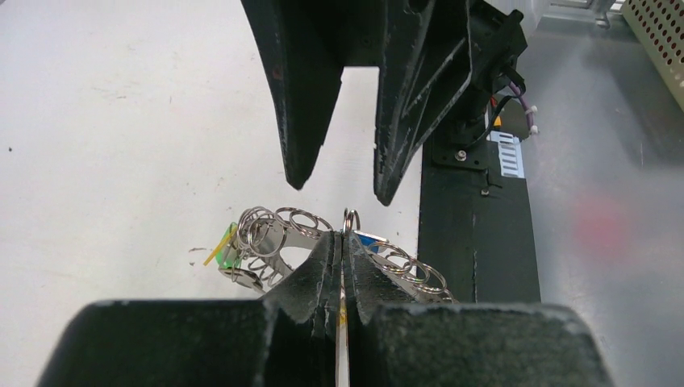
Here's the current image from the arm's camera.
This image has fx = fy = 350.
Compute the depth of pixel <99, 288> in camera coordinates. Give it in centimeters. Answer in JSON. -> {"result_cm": 34.4}
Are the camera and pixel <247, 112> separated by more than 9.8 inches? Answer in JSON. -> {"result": true}
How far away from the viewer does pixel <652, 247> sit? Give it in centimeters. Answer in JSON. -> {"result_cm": 39.3}
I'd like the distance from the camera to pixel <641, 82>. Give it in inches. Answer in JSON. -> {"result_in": 20.8}
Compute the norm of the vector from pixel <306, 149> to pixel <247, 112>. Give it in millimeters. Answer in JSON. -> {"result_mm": 324}
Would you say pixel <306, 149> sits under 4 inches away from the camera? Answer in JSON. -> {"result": false}
